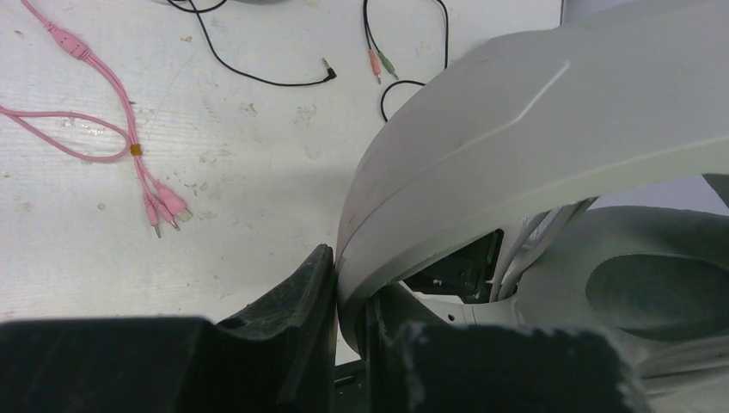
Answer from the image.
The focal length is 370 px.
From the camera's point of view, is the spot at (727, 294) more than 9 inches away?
No.
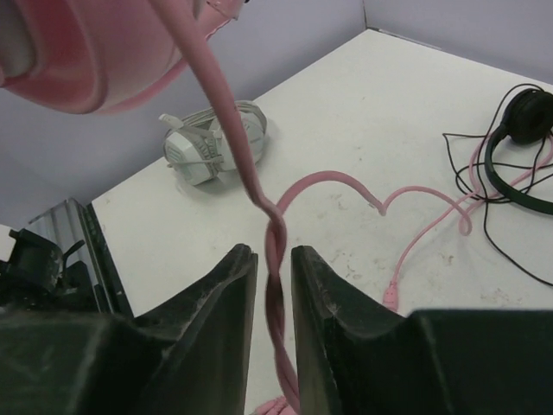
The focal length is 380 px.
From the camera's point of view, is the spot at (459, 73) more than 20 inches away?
Yes.
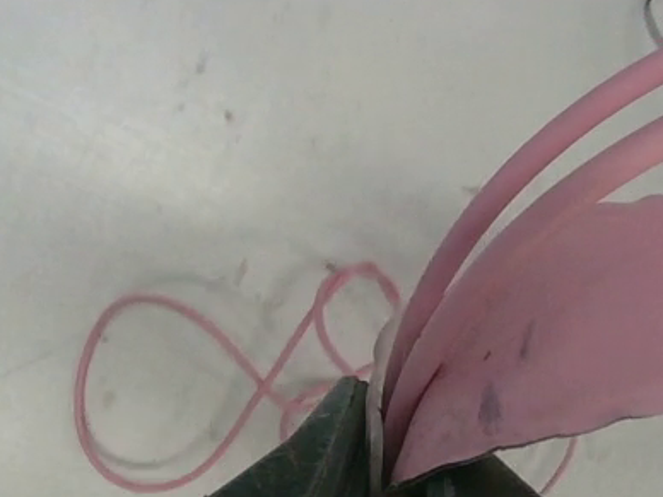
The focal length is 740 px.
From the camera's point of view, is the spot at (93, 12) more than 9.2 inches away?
Yes.
